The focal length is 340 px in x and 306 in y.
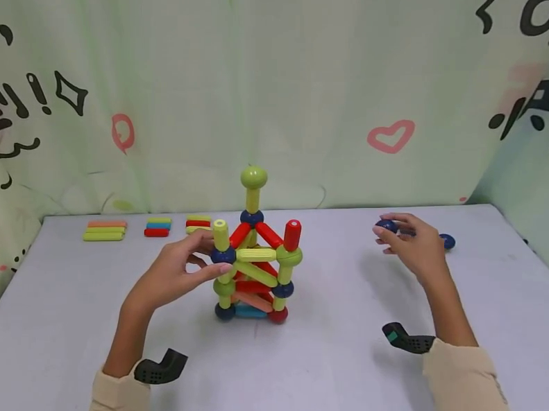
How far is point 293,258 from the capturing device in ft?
1.493

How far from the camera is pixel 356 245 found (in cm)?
73.3

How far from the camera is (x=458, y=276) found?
28.07 inches

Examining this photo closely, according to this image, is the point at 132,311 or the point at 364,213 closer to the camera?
the point at 132,311

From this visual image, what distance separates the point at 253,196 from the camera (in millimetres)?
469

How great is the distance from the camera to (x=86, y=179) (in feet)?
2.142

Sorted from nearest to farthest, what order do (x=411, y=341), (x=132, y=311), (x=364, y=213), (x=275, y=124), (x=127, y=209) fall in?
(x=132, y=311) → (x=411, y=341) → (x=275, y=124) → (x=127, y=209) → (x=364, y=213)

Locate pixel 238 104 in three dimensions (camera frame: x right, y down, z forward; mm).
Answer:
(-66, -204, 614)

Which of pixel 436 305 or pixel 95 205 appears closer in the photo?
pixel 436 305

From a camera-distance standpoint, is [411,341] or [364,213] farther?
[364,213]

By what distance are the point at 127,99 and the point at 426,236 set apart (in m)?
0.548

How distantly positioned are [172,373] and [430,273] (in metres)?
0.369

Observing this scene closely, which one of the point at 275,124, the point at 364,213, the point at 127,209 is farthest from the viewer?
the point at 364,213

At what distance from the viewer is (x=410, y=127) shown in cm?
69.5

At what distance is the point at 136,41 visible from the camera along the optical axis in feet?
1.669

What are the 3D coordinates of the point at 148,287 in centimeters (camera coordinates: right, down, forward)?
(-15.0, 11.0, 38.8)

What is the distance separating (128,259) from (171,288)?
12.88 inches

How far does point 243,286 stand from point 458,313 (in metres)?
0.278

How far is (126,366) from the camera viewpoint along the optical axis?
0.372 m

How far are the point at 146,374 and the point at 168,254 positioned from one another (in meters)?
0.155

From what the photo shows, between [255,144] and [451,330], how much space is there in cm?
43.6

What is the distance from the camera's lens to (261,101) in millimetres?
615

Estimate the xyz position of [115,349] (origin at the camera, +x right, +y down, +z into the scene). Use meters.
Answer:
(-0.185, 0.189, 0.372)
